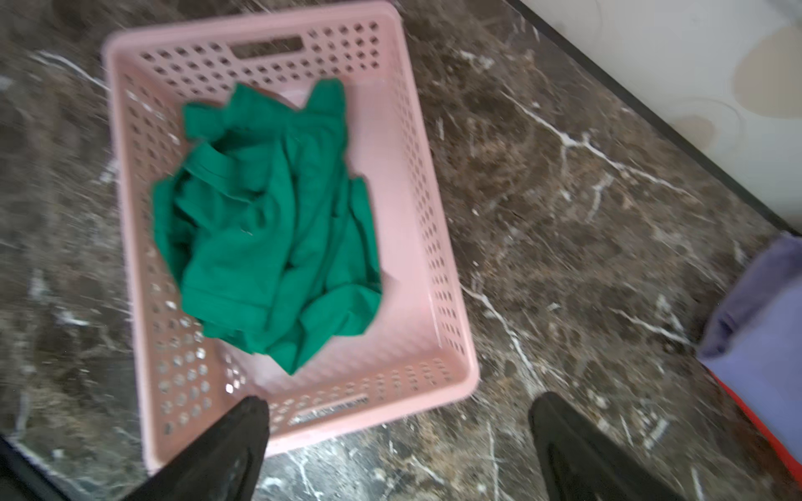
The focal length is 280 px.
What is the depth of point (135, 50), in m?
0.248
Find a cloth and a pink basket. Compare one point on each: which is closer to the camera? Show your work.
Cloth: pixel (265, 237), depth ≈ 25.6 cm
Pink basket: pixel (391, 373), depth ≈ 28.6 cm
Comparison: 25.6 < 28.6
Closer: cloth
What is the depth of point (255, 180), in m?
0.274
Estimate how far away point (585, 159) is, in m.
0.352
